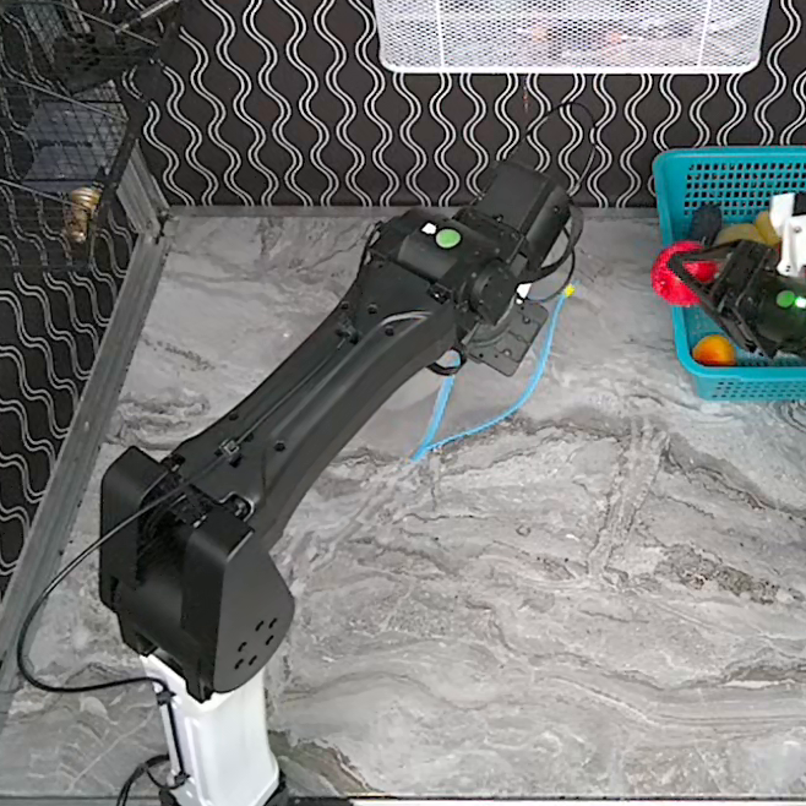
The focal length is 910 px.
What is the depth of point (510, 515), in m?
0.960
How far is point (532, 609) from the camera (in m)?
0.897
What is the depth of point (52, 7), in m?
0.965
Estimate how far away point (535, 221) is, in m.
0.657
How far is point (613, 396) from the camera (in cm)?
104.9
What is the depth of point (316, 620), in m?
0.889
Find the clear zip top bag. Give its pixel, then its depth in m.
(479, 396), 1.061 m
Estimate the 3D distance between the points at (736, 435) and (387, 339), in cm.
58.5
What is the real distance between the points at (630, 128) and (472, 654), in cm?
66.2
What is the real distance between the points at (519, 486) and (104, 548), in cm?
53.3
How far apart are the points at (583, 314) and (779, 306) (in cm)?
39.5
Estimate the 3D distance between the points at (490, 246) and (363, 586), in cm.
47.7
